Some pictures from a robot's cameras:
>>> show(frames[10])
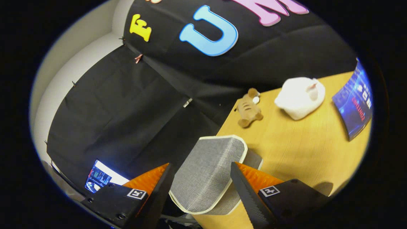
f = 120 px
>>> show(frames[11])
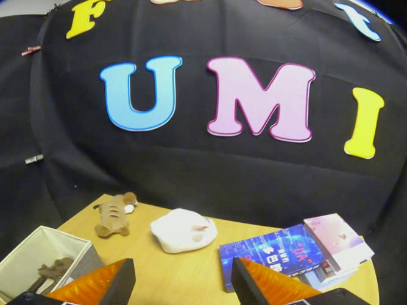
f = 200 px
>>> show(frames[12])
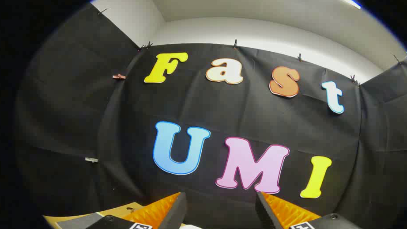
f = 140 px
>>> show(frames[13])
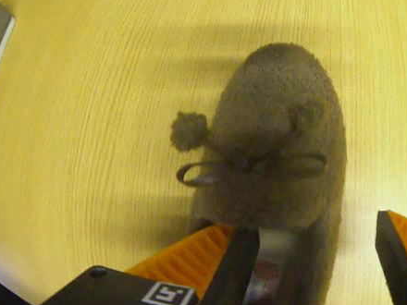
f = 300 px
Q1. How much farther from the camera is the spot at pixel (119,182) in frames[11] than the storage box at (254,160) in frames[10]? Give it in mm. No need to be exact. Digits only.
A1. 595

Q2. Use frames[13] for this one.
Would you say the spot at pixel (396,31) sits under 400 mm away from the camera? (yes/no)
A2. Yes

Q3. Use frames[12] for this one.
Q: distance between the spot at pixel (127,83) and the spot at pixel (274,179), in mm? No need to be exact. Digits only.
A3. 1363

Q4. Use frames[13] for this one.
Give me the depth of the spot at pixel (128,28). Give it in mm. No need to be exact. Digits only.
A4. 285

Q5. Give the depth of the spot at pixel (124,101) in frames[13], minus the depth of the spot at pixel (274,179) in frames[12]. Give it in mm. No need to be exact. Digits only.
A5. -349

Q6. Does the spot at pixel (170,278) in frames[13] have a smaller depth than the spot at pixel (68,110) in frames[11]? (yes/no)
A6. Yes

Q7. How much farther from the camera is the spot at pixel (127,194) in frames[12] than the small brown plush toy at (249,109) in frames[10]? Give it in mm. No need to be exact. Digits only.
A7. 277

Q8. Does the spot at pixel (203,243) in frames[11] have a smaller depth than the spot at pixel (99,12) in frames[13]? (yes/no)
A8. No

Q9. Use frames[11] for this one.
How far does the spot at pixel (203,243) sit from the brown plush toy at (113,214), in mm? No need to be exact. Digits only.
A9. 338

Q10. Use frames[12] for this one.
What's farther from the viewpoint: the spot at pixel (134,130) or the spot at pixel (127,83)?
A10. spot at pixel (127,83)

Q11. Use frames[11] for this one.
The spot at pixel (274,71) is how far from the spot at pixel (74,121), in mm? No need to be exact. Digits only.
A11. 908

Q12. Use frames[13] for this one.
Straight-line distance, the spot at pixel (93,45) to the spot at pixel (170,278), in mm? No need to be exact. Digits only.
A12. 277

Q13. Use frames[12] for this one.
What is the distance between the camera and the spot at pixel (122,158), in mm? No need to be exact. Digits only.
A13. 902

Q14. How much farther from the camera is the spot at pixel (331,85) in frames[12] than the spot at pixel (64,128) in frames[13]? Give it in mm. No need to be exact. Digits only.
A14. 427

